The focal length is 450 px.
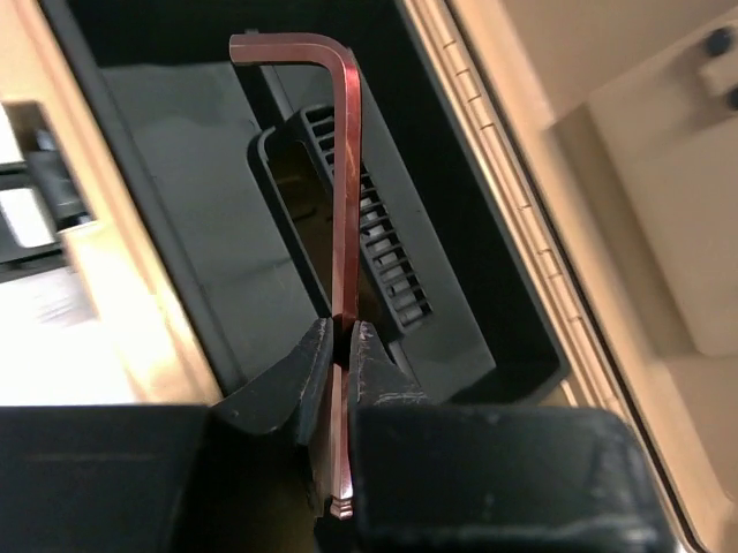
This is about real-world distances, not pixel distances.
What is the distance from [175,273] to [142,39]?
12.8cm

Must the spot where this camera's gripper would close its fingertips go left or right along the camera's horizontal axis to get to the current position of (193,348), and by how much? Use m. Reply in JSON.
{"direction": "left", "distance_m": 0.059}

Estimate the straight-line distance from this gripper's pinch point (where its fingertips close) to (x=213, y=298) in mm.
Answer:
103

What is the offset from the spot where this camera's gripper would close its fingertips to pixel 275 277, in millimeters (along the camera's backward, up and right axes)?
(-97, 19, -41)

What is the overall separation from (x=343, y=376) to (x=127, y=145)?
126 millimetres

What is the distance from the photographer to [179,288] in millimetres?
177

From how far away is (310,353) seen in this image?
0.112 meters

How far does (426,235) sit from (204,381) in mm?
189

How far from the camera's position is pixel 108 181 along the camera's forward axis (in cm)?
17.1

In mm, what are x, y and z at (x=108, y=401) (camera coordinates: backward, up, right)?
(-198, -53, -111)

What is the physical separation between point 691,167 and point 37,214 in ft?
1.057

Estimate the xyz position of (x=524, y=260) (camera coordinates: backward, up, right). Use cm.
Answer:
(-28.7, 1.3, 10.4)

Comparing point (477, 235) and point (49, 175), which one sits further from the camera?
point (477, 235)

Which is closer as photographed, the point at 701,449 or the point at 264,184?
the point at 264,184

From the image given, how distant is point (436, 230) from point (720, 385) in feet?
0.658

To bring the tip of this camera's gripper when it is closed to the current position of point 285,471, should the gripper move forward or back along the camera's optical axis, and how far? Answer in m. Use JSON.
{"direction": "back", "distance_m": 0.092}

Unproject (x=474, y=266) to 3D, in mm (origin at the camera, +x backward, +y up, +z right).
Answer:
(-305, 10, 77)

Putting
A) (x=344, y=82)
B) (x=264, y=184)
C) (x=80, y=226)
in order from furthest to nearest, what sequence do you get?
(x=264, y=184) > (x=80, y=226) > (x=344, y=82)

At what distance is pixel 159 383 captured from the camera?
0.539 feet

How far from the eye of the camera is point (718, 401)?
281 mm

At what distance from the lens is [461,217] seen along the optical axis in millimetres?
299

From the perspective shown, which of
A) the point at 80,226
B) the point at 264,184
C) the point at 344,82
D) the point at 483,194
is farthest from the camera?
the point at 483,194

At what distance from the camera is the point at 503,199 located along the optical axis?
0.291 metres

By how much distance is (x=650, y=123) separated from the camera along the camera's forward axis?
248mm

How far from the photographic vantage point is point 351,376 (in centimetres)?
9.7

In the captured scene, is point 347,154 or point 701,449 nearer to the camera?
point 347,154

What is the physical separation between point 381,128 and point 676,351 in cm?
24.4
